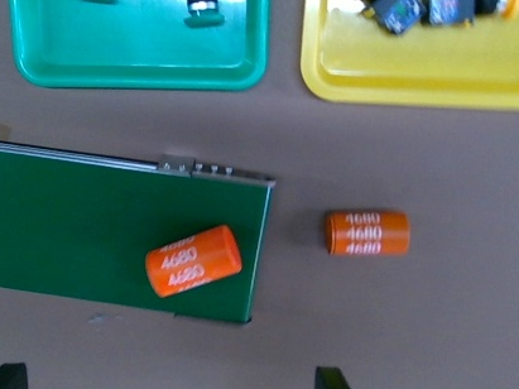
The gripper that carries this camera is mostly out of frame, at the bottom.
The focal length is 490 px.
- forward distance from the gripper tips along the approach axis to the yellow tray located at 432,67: 34 centimeters
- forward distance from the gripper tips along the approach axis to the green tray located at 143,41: 36 centimeters
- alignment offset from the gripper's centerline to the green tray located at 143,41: 5 centimeters to the left and 18 centimeters up
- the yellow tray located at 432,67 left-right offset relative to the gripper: 24 centimeters to the right
